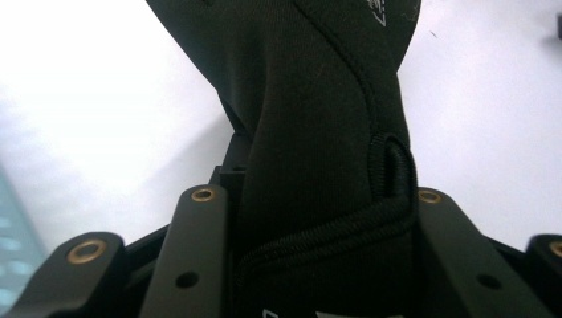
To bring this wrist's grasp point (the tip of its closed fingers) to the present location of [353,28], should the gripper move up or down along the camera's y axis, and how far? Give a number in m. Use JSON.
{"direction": "up", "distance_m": 0.038}

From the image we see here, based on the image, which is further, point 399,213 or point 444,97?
point 444,97

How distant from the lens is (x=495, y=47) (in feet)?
0.664

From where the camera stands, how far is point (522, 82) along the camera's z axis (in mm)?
193

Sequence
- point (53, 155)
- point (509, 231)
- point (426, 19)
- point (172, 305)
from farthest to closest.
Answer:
point (426, 19)
point (53, 155)
point (509, 231)
point (172, 305)

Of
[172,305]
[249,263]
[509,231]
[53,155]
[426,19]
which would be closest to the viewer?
[172,305]

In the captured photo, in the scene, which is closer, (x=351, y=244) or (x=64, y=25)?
(x=351, y=244)

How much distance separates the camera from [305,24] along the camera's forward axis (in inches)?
2.68

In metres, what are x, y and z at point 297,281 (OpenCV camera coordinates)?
(0.004, 0.029, 0.068)

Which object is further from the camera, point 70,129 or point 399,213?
point 70,129

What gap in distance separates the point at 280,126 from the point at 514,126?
0.624 feet

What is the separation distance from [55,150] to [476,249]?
0.763 feet

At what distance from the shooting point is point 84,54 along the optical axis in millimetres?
213

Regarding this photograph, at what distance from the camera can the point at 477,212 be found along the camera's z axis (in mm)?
169

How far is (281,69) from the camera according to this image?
69 millimetres

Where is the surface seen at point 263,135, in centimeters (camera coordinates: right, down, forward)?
(-0.4, -0.6, 7.3)

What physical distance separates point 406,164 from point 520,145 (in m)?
0.162

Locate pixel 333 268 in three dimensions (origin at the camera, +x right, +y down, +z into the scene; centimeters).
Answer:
(1.2, 2.5, 6.6)

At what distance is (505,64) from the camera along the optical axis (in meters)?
0.198

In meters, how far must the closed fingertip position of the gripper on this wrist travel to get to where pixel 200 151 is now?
0.099

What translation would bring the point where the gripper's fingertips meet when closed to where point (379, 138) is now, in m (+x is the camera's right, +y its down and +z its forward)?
(0.013, -0.012, -0.043)

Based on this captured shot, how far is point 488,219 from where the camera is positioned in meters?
0.168

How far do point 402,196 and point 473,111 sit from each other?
16.0 centimetres

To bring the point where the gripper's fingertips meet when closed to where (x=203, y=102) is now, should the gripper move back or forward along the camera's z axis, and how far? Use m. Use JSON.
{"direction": "forward", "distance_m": 0.087}

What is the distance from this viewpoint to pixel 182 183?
0.182 meters

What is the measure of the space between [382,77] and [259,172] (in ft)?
0.127

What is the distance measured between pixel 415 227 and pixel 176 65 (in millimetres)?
195
